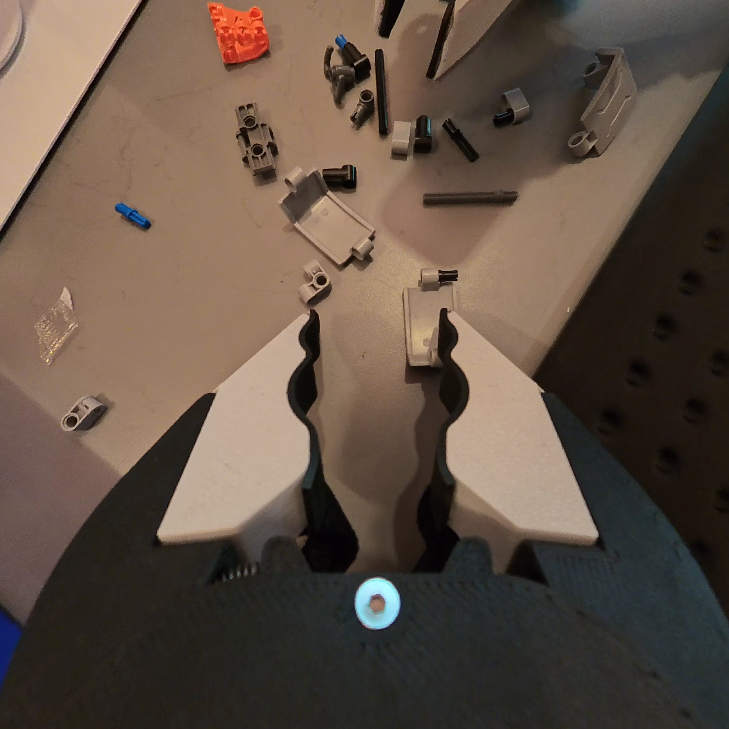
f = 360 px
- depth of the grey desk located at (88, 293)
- 0.175 meters
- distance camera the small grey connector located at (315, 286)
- 0.162 meters
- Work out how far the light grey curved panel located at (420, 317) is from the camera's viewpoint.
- 0.161 meters
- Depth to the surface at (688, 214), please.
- 0.140 meters
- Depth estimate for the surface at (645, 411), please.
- 0.131 meters
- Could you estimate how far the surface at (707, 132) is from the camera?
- 0.150 meters
